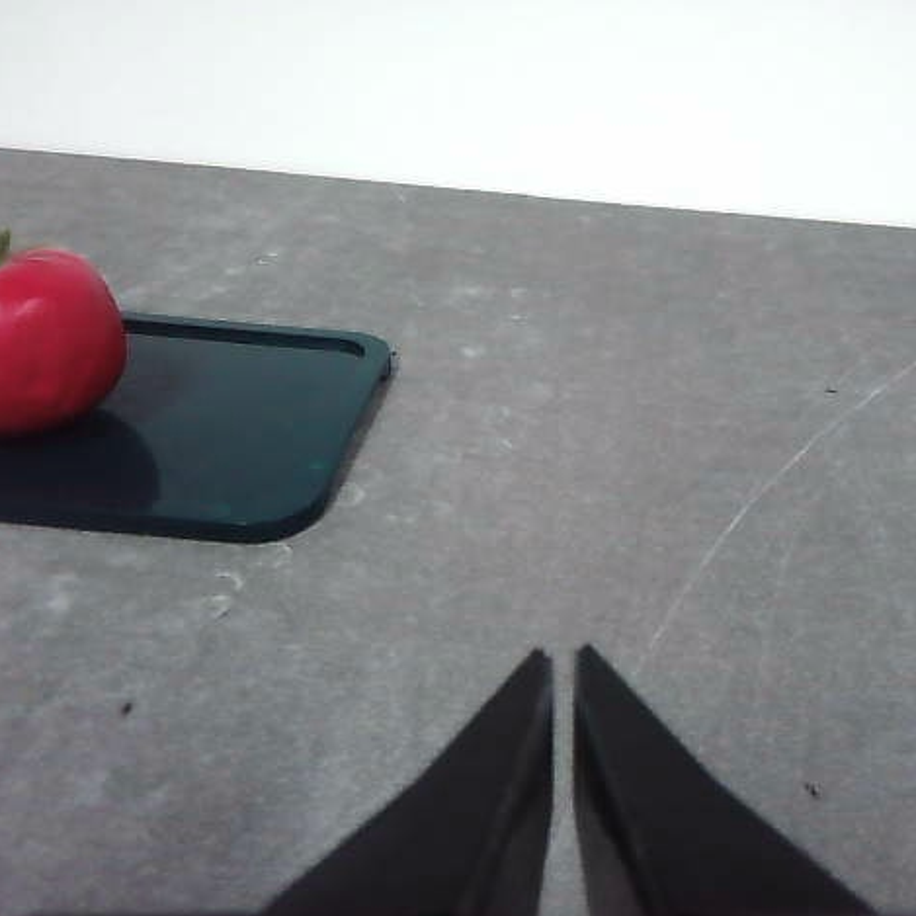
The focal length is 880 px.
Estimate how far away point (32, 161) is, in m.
0.668
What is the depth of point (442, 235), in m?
0.605
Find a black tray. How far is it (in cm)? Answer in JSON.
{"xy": [213, 440], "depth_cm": 36.6}
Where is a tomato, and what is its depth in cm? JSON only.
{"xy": [16, 338], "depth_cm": 32.2}
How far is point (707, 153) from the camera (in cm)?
66.8
